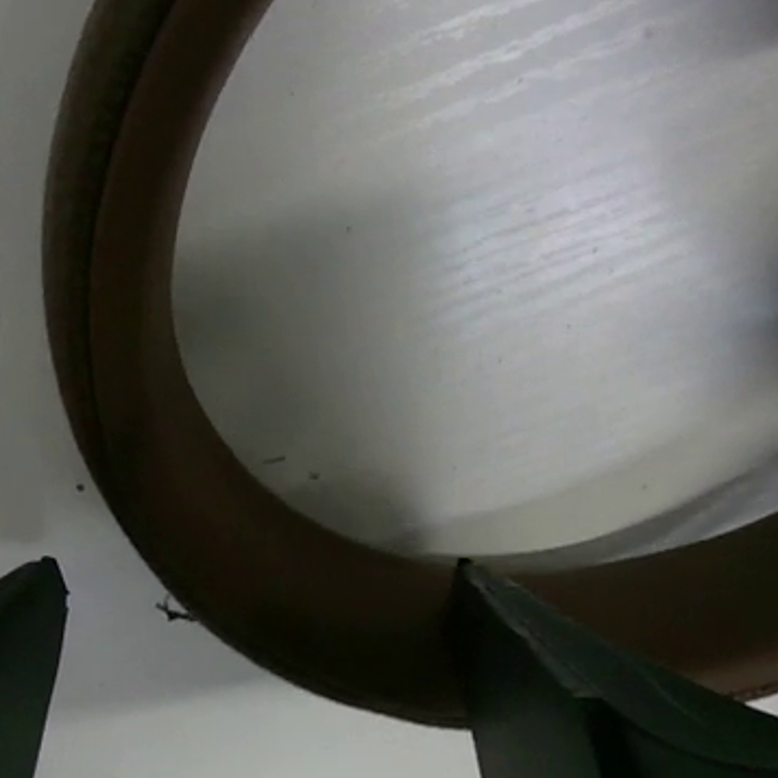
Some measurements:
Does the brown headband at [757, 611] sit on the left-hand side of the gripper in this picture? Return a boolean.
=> false
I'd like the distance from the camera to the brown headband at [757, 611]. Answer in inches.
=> 5.8 inches
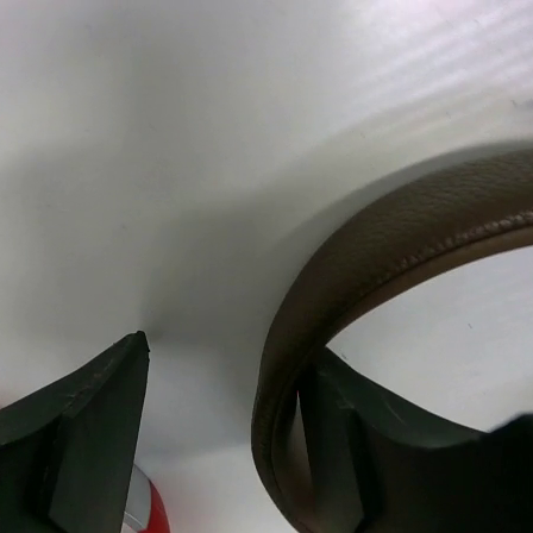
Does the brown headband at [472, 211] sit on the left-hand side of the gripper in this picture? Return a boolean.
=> false
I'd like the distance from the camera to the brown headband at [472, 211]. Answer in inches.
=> 4.0 inches
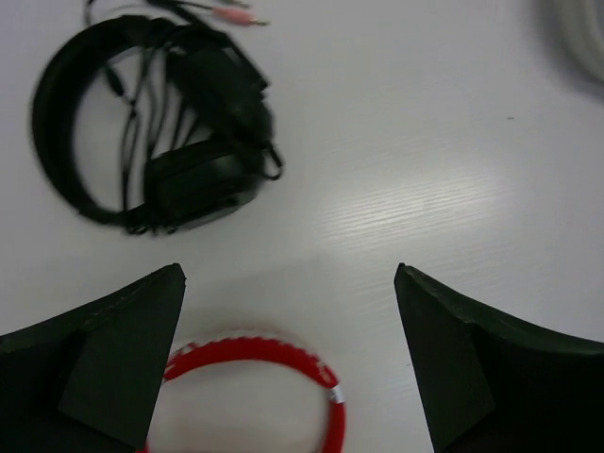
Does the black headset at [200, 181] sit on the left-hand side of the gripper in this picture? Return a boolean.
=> true
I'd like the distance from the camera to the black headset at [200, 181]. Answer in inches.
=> 9.3 inches
